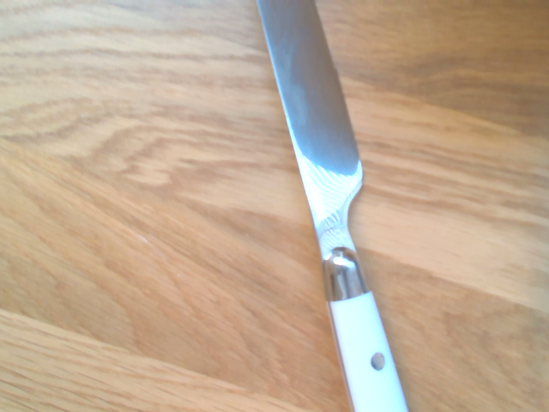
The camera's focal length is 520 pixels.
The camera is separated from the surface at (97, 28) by 15.7cm.
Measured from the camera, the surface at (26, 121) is 15.8cm away.
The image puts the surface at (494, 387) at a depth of 15.6cm.
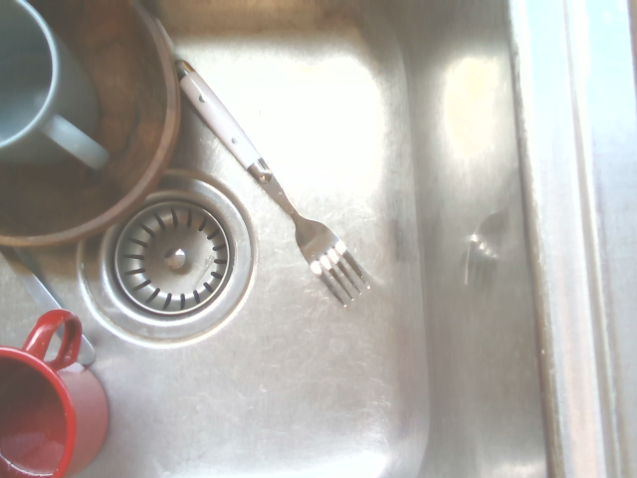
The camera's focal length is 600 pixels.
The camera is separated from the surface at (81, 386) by 34.5cm.
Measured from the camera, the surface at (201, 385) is 37.6cm away.
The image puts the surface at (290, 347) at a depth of 37.9cm.
